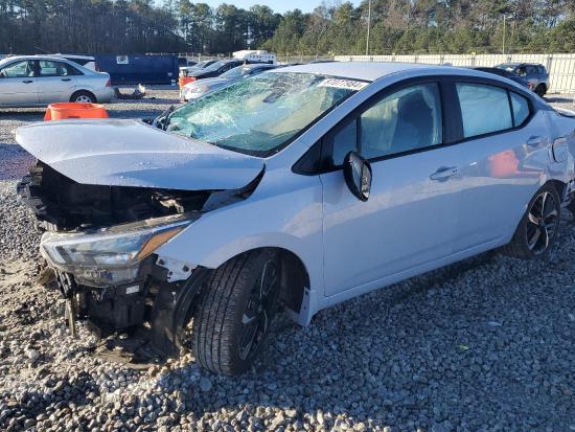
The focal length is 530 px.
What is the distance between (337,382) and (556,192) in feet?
9.44

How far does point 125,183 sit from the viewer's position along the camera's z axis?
8.19ft

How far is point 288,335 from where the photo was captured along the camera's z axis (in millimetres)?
3339

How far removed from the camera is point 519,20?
5493 centimetres

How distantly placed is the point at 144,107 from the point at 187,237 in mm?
16506

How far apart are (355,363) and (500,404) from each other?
0.80 m

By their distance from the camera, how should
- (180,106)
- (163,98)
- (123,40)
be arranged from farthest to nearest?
(123,40)
(163,98)
(180,106)

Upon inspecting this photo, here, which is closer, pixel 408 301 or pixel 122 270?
pixel 122 270

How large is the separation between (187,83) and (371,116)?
1720 cm

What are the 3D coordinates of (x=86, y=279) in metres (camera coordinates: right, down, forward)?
(-0.95, 0.30, 2.51)

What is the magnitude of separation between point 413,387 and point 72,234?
1962 mm

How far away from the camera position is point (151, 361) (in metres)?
2.93

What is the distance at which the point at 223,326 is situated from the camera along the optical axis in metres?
2.70

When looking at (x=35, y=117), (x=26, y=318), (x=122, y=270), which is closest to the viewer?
(x=122, y=270)

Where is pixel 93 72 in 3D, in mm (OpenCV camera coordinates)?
(-5612, -4147, 15281)

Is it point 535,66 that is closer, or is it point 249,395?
point 249,395

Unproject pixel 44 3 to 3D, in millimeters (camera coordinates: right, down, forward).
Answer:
(-29763, -25996, 64641)

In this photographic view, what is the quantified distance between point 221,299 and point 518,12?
62.5 m

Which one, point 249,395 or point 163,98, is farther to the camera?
point 163,98

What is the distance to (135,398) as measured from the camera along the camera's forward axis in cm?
267

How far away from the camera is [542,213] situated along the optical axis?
176 inches

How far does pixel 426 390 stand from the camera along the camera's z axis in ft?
9.43

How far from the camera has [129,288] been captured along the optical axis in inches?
99.4
